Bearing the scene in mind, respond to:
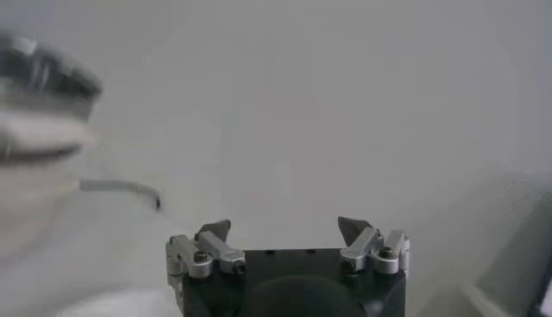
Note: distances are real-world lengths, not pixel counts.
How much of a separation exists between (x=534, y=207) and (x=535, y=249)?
8.2cm

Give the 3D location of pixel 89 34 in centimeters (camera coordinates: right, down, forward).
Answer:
(-40.8, -28.0, 60.8)

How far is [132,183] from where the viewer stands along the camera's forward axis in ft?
2.046

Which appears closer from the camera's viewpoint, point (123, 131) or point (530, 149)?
point (530, 149)

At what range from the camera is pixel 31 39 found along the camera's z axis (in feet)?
2.033

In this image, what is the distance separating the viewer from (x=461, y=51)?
0.477 meters

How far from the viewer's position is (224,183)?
58.0cm

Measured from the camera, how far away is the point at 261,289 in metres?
0.137

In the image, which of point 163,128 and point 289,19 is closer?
point 289,19

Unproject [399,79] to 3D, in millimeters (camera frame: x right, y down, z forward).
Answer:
(215, -148, 498)

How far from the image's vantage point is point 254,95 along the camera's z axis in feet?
1.793

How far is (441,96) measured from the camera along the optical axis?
0.494 meters

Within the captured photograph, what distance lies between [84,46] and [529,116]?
0.879 metres

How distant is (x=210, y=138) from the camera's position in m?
0.575

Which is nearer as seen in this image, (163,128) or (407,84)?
(407,84)

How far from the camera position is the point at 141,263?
45.9 cm

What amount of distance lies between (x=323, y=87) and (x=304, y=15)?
132 mm

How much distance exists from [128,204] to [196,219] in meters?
0.147

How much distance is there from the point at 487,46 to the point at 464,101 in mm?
93

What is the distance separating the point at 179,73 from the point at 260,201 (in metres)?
0.305

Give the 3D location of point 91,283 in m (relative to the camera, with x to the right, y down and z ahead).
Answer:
(-0.251, 0.163, 0.380)
